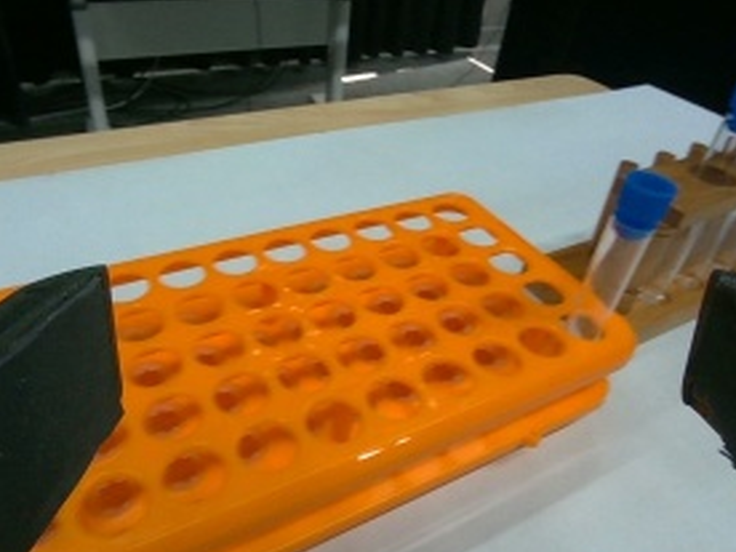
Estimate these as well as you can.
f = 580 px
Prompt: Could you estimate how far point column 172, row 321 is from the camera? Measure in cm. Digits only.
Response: 21.0

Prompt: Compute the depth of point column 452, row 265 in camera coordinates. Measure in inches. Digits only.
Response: 10.1

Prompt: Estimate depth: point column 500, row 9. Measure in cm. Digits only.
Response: 261.9

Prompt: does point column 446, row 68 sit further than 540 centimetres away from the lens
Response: no

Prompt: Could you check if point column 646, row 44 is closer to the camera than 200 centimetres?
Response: yes

